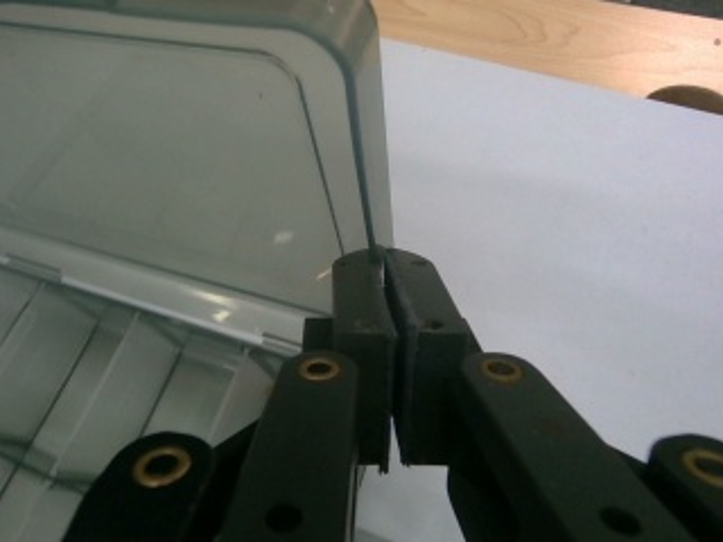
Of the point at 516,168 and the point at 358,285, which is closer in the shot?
the point at 358,285

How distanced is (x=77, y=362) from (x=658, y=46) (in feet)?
1.199

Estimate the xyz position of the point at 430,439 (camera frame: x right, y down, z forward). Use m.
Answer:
(0.011, 0.027, 0.080)

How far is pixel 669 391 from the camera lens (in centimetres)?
19.5

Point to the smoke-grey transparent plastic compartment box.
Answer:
[25,373]

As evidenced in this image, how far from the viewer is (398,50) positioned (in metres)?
0.299

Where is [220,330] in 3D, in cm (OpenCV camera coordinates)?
(-6.4, 2.7, 21.9)

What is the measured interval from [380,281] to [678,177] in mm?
203

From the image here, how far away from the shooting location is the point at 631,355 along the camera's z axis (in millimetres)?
202

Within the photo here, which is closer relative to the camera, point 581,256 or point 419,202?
point 581,256

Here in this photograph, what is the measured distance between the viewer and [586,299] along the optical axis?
0.215 m

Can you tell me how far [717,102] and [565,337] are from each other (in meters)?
0.177

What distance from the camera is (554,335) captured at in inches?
8.23

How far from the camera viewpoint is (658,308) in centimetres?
21.0

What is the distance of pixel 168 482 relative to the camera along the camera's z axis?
5.3 cm

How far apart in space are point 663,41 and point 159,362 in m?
0.338

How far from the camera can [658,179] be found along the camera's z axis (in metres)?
0.238
